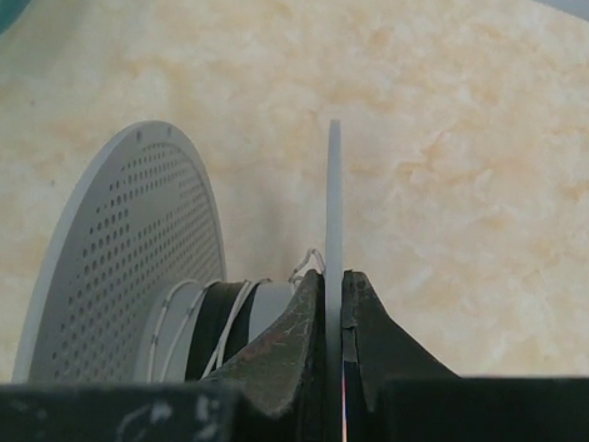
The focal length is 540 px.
**Report the depth value at the point at (126, 276).**
16.7 centimeters

**Report the depth value at the point at (303, 73).**
39.2 centimeters

**Report the depth value at the point at (562, 372).**
40.4 centimeters

